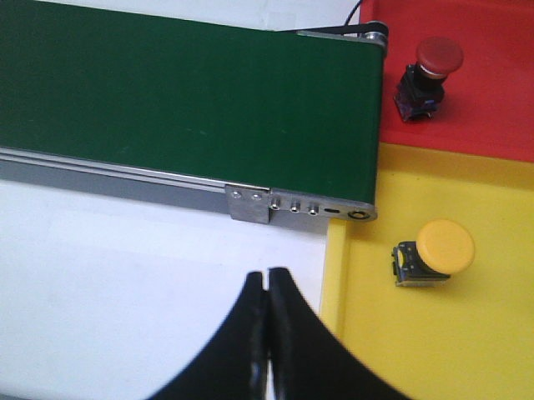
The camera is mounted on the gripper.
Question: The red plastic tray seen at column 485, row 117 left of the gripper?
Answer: no

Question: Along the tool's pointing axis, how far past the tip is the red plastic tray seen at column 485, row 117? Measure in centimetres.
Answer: approximately 31.1 cm

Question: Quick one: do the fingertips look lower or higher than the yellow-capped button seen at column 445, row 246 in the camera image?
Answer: lower

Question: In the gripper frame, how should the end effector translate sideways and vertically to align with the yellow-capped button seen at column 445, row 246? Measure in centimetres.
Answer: right by 11.7 cm and down by 6.1 cm

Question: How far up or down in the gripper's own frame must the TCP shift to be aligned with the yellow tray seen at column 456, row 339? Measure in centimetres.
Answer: down by 15.2 cm

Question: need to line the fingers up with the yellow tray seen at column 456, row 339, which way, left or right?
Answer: right

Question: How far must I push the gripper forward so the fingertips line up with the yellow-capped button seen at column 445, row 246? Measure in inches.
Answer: approximately 5.8 in

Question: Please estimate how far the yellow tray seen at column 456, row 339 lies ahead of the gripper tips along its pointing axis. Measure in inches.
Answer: approximately 6.5 in

